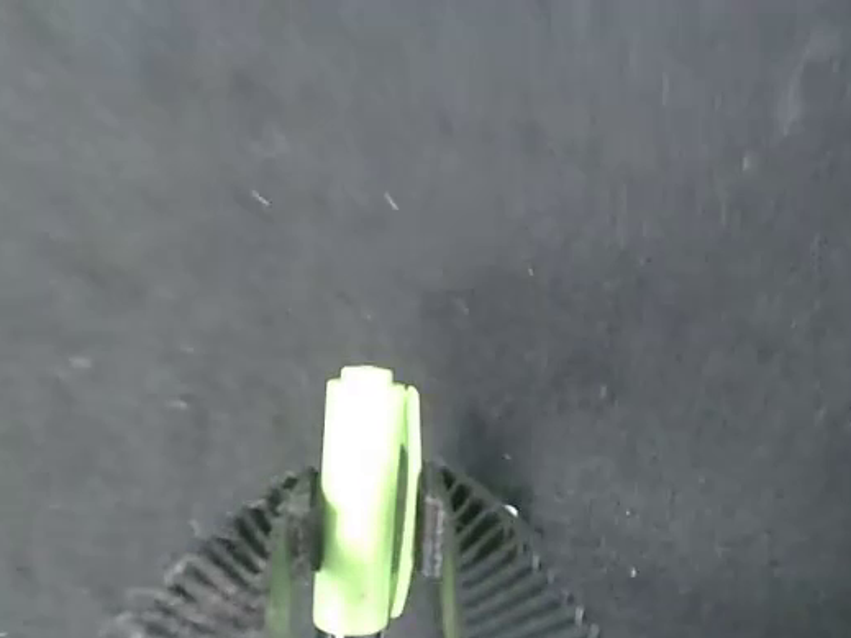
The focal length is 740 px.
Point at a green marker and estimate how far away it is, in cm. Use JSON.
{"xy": [371, 443], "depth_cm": 11.9}
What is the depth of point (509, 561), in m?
0.10
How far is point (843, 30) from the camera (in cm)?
13.8
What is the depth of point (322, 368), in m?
0.15
